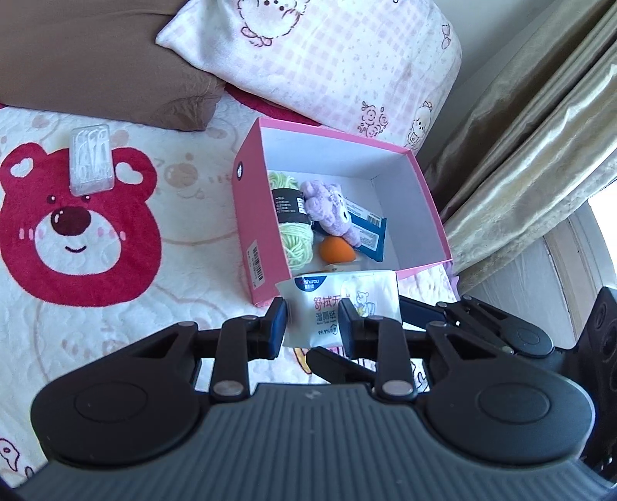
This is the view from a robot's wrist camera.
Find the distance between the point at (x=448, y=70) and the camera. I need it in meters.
0.570
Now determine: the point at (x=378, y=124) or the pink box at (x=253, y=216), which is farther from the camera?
point at (x=378, y=124)
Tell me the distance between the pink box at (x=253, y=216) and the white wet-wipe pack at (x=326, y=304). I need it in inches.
7.5
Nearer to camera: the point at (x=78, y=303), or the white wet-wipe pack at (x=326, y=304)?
white wet-wipe pack at (x=326, y=304)
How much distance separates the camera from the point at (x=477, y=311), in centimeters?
17.6
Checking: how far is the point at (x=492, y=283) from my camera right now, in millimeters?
793
